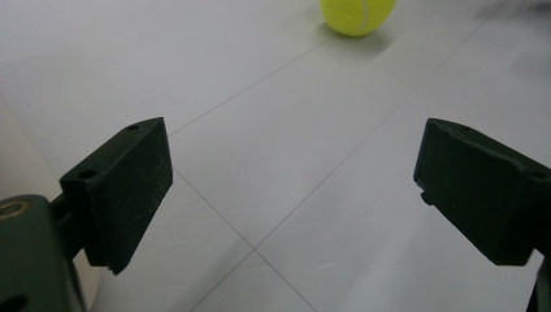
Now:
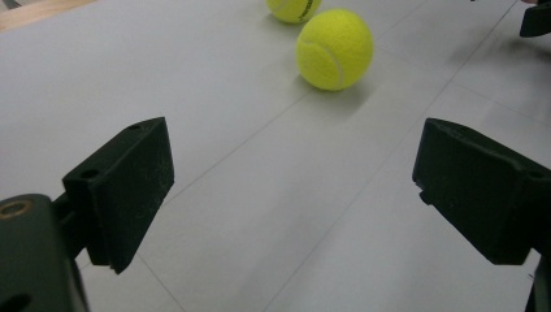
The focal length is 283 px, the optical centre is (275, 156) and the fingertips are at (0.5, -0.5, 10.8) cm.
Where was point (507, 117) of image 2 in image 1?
[532, 66]
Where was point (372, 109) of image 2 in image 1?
[394, 54]
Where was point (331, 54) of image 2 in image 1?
out of view
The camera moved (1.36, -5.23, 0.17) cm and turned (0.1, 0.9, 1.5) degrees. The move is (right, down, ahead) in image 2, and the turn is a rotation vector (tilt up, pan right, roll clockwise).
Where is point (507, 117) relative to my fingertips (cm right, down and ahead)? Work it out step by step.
Match in image 1: (532, 66)
Lens distortion: small
Without the rotation = (532, 66) rotated by (-0.1, -0.9, -1.5) degrees = (521, 61)
Disparity in y = 61 - 117 = -56 px
Pixels from centre = 61 - 156 = -95 px
Depth = (focal length · move down - pixels from centre · move ahead) / disparity = (283 · (-5.23) - (-95) · 0.17) / (-56) = (-1480.09 - (-16.15)) / (-56) = -1463.94 / (-56) = 26.1 cm
Right of the camera ≈ 21.7 cm
Down from the camera ≈ -3.6 cm
From the fingertips = (right, down, depth) - fingertips = (21.7, -3.6, 26.1) - (0.5, -0.5, 10.8) = (21.2, -3.1, 15.3) cm
Is that point where the fingertips would close? no
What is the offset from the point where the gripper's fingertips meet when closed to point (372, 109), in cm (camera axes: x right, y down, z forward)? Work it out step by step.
Match in image 1: (394, 54)
Lens distortion: small
Without the rotation = (394, 54) rotated by (-0.1, -0.9, -1.5) degrees = (386, 52)
Disparity in y = 52 - 109 = -57 px
Pixels from centre = 52 - 156 = -104 px
Depth = (focal length · move down - pixels from centre · move ahead) / disparity = (283 · (-5.23) - (-104) · 0.17) / (-57) = (-1480.09 - (-17.68)) / (-57) = -1462.41 / (-57) = 25.7 cm
Right of the camera = (x - centre x) · depth / focal length = (372 - 275) · 25.7 / 283 = 8.8 cm
Down from the camera = (y - centre y) · depth / focal length = (109 - 156) · 25.7 / 283 = -4.3 cm
From the fingertips = (right, down, depth) - fingertips = (8.8, -4.3, 25.7) - (0.5, -0.5, 10.8) = (8.3, -3.8, 14.9) cm
Is that point where the fingertips would close? no
